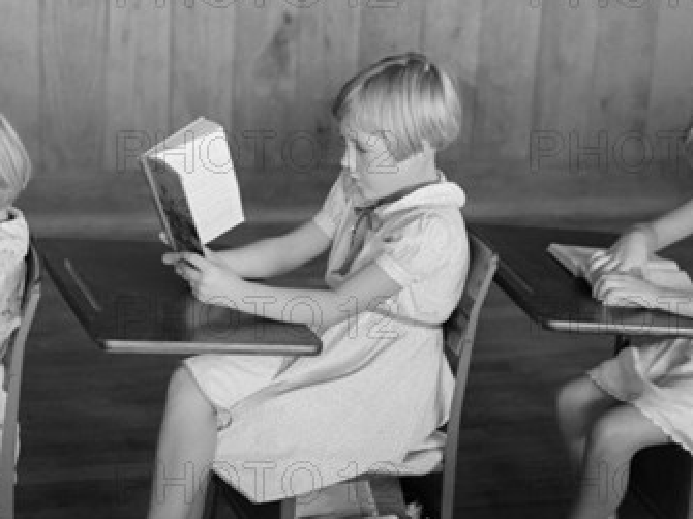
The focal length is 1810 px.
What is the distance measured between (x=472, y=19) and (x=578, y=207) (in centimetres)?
75

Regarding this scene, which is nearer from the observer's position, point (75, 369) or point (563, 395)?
point (563, 395)

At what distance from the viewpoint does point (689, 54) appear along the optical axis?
5.89 m

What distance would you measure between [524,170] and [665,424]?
2582mm

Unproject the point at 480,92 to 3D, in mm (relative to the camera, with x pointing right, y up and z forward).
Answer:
(426, 531, 5742)

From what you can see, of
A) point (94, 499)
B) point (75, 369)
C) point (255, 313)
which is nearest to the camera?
point (255, 313)

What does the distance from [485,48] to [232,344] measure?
2.90m

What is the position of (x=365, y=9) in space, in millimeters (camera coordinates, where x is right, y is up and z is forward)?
(57, 762, 5503)

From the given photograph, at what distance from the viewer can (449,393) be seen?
3.36 meters

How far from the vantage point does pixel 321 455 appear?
322 cm

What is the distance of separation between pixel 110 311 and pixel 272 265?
1.73 feet

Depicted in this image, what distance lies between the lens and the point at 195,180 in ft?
9.97

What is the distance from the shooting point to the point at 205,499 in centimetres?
367

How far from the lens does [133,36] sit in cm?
535

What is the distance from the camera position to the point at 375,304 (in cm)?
326

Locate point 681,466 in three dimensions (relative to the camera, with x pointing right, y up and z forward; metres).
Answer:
(0.62, -0.38, 3.38)

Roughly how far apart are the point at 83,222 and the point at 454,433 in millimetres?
2417

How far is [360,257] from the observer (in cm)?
336

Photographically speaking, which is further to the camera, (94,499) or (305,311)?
(94,499)

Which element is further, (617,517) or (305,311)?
(617,517)

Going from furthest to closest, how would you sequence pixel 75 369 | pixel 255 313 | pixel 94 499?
pixel 75 369, pixel 94 499, pixel 255 313

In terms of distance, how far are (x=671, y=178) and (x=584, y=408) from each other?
2.59 m

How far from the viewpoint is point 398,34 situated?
5.57 metres
